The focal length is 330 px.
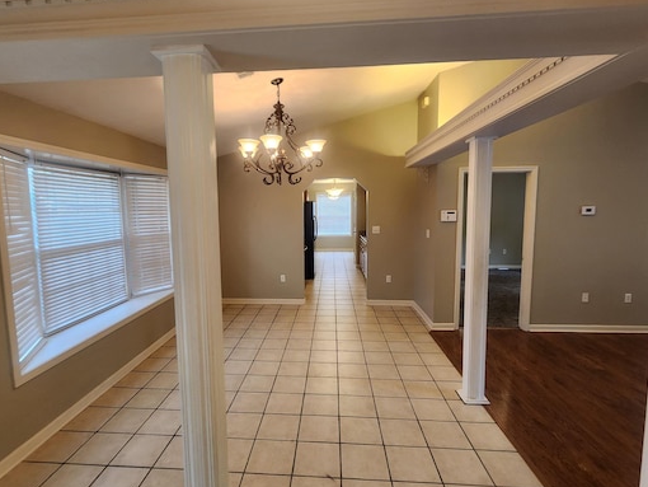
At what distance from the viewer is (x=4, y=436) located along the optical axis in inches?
76.9

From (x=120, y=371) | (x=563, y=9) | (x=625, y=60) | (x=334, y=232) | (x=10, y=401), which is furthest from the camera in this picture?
(x=334, y=232)

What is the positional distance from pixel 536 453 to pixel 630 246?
3.35 m

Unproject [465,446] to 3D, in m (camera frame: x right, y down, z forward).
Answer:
(0.95, 1.37, 2.26)

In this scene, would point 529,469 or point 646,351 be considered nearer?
point 529,469

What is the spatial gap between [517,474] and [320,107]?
13.0 ft

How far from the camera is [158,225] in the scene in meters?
3.91

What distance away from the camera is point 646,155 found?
13.2ft

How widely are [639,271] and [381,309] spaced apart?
3.25 m

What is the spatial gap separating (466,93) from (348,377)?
3.58m

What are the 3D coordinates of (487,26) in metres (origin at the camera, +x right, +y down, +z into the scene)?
(0.49, -0.66, 1.00)

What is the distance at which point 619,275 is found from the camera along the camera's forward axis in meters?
4.19

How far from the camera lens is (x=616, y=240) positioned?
416cm

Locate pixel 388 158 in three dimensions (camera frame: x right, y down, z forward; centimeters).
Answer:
(100, -135, 518)

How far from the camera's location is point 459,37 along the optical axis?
1063 mm

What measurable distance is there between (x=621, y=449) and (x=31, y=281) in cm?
430

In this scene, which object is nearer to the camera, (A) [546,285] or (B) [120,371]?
(B) [120,371]

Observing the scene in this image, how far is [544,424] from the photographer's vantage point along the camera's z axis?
8.26ft

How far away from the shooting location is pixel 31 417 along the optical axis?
2142 millimetres

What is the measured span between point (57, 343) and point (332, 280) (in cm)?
527

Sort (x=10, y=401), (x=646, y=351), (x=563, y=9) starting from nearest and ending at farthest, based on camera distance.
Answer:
(x=563, y=9)
(x=10, y=401)
(x=646, y=351)

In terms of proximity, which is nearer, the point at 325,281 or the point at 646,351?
the point at 646,351

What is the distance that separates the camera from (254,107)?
3.41 metres
